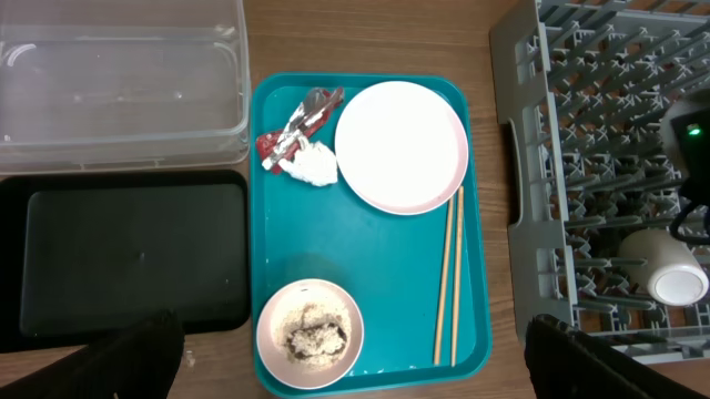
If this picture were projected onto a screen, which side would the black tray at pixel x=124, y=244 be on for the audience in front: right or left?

left

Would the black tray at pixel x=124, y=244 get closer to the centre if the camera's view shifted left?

yes

